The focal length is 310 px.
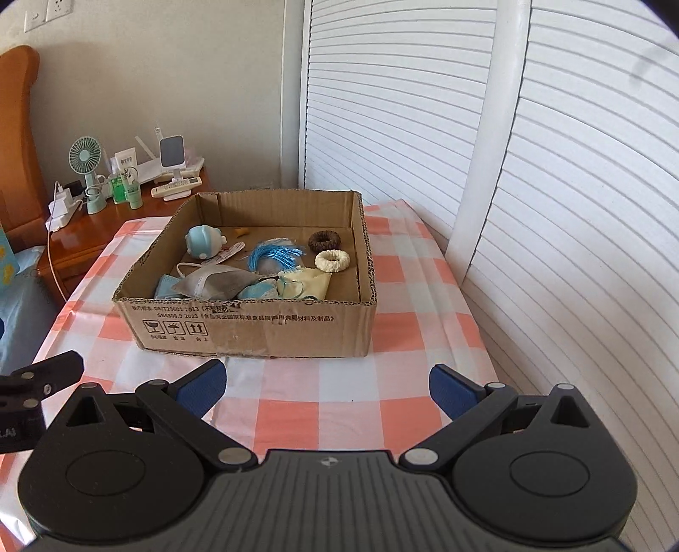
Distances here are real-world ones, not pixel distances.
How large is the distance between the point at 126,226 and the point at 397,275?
1.630ft

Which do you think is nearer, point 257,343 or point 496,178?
point 257,343

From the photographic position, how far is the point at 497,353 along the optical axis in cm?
42.2

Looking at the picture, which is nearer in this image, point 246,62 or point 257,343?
point 257,343

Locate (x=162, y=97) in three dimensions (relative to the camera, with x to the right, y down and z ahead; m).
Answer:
(-0.510, -0.593, 0.737)

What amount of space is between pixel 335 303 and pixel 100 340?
0.294 metres

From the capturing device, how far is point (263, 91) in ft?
2.855

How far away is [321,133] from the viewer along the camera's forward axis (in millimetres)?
859

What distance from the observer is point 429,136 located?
48.1cm

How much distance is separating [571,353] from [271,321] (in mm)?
348

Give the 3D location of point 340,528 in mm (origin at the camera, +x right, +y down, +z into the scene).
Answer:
(2, 35, 37)

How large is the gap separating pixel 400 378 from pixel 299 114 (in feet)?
3.117

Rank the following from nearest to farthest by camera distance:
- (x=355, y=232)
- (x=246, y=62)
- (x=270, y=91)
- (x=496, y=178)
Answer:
1. (x=496, y=178)
2. (x=355, y=232)
3. (x=246, y=62)
4. (x=270, y=91)

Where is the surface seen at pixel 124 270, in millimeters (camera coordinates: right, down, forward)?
(-313, -32, 411)

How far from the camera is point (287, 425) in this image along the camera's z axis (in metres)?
0.261

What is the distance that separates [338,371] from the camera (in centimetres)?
30.6

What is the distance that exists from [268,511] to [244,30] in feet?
3.601

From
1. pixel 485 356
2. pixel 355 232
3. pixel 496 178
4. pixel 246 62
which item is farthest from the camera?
pixel 246 62

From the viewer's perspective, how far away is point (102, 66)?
0.567 metres

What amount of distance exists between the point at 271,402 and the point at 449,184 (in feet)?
1.395

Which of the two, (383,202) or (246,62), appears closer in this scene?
(383,202)

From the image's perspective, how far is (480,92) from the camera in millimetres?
351

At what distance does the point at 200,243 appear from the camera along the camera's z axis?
37.9 cm
